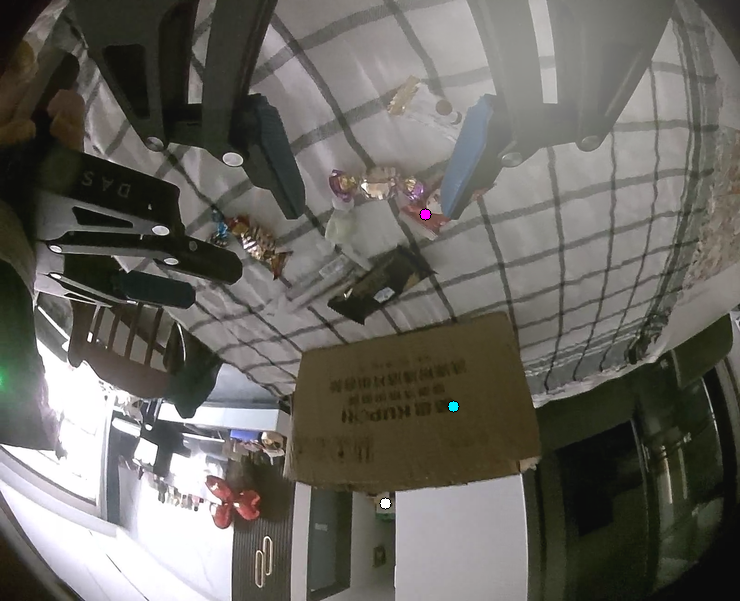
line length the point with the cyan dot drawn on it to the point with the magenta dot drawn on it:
6.1 inches
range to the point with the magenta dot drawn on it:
6.8 inches
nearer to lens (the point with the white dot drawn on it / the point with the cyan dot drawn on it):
The point with the cyan dot drawn on it
